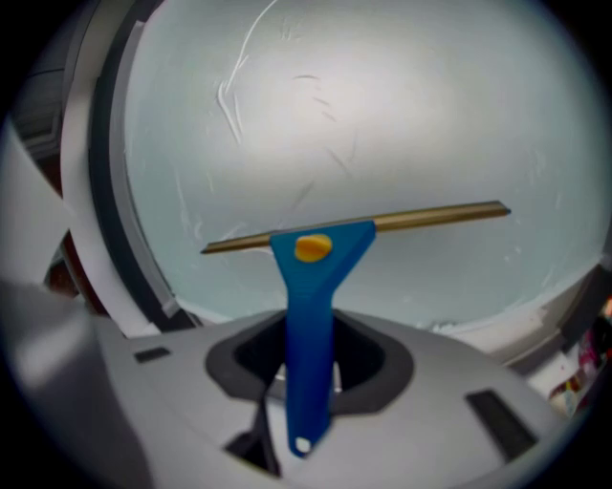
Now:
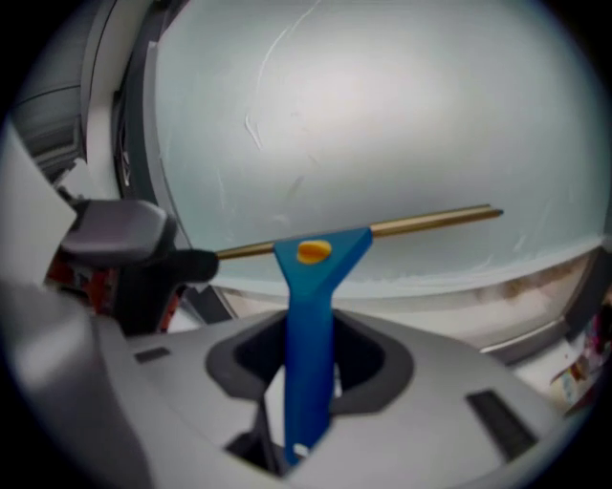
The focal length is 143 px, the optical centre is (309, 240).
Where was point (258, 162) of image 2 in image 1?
[227, 157]
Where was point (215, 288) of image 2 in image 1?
[188, 312]
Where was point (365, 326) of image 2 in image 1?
on the gripper
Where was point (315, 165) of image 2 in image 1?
[330, 168]
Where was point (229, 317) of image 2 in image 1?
hidden
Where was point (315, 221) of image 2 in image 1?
hidden
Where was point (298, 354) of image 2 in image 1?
on the gripper
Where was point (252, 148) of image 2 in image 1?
[219, 133]
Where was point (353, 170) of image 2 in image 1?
[401, 185]
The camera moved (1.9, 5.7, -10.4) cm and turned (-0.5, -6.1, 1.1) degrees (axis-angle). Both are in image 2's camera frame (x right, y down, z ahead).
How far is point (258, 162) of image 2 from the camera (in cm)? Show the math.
In image 1: (227, 157)
Lens distortion: too large to triangulate
Depth: about 24.2 cm
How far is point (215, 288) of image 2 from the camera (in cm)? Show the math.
In image 1: (188, 312)
Lens distortion: too large to triangulate
Depth: about 56.0 cm
